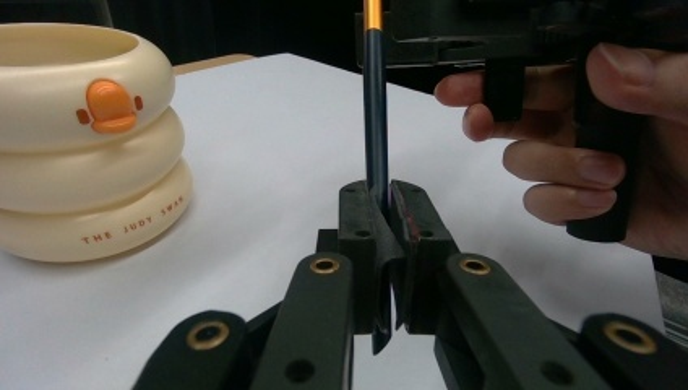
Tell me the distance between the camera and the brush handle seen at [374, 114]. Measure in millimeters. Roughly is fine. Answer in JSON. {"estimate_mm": 98}
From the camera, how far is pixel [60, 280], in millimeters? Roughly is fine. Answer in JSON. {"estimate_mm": 175}
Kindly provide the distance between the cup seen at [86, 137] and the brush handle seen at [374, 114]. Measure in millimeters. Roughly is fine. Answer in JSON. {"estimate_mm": 126}
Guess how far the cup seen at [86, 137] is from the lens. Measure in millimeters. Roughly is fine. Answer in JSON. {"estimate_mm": 147}
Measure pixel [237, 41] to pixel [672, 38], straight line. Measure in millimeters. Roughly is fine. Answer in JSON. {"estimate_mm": 1358}
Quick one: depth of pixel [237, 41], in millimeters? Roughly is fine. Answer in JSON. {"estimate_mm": 1273}
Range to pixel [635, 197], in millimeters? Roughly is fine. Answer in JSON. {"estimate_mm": 162}
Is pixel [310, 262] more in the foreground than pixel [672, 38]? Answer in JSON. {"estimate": true}
